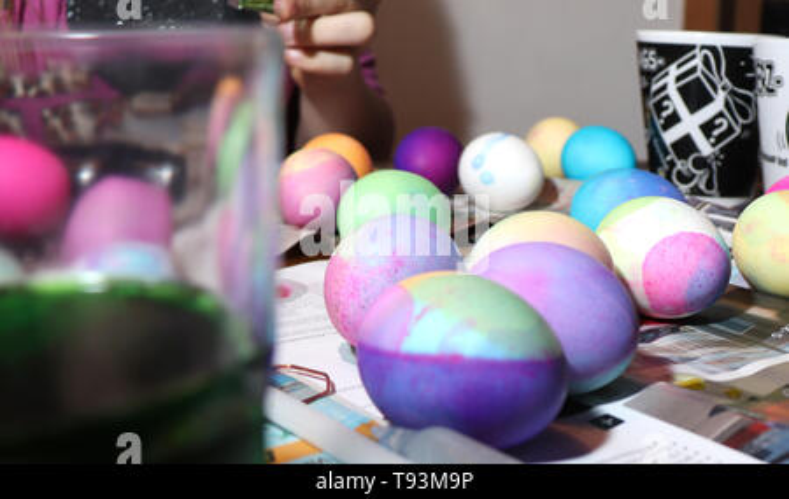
Set the gripper width for the white egg with blue spots seen at (x=502, y=172): how wide is it? Answer in millimeters. Just the number. -> 43
How long is the dyed easter egg seen at (x=462, y=359) from one end to the other? Answer in millimeters. Just the number. -> 64
Before the grasp: does the dyed easter egg seen at (x=462, y=359) fit within a 80 mm grip aperture? Return a boolean. -> true
Estimate depth: the orange dyed egg seen at (x=344, y=151). Answer in millimeters. Just the number. -> 691
Which is nearer to us in this shot, the pink dyed egg seen at (x=381, y=265) or the green dyed egg seen at (x=391, y=200)? -> pink dyed egg
